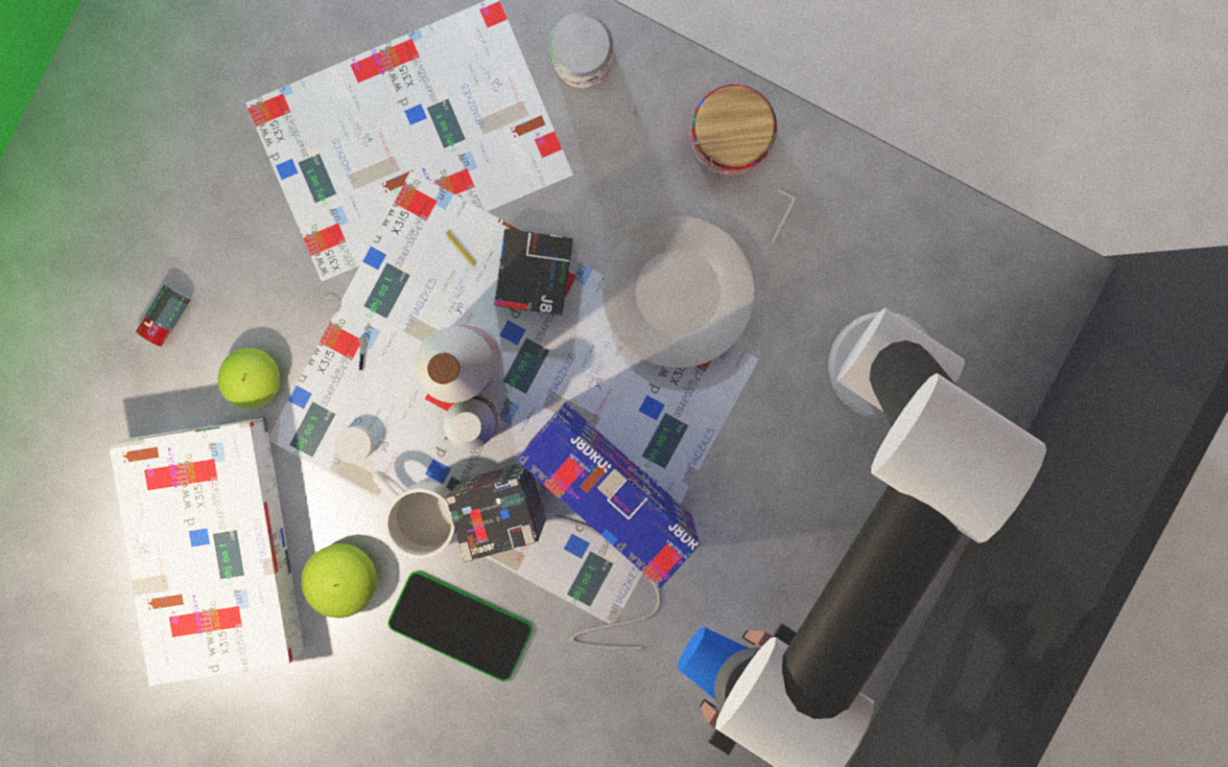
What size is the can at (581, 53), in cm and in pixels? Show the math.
Actual span ≈ 8.0 cm
Edges: (581, 12), (581, 87)
Span in the image = 87 - 12 = 75 px
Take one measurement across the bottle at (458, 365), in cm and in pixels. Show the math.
Actual span ≈ 7.6 cm
Edges: (458, 325), (458, 401)
Span in the image = 401 - 325 = 76 px
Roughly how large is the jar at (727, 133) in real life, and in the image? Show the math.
Actual span ≈ 9.4 cm
Edges: (700, 161), (764, 97)
Span in the image = √((764 - 700)² + (161 - 97)²) = 91 px
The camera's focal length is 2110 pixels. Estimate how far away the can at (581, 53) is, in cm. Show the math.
Distance = focal length · actual span / span in the image = 2110 · 8.0 / 75 = 225.1 cm
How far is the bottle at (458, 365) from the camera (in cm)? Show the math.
Distance = focal length · actual span / span in the image = 2110 · 7.6 / 76 = 211.0 cm
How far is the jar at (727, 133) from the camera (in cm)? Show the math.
Distance = focal length · actual span / span in the image = 2110 · 9.4 / 91 = 218.0 cm
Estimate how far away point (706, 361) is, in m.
2.278
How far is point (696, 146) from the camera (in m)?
2.183
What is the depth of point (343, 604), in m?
2.237
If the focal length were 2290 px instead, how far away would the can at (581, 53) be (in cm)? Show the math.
Distance = focal length · actual span / span in the image = 2290 · 8.0 / 75 = 244.3 cm
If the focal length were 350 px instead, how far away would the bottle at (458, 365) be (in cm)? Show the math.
Distance = focal length · actual span / span in the image = 350 · 7.6 / 76 = 35.0 cm
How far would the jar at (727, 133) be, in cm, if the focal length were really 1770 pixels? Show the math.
Distance = focal length · actual span / span in the image = 1770 · 9.4 / 91 = 182.8 cm
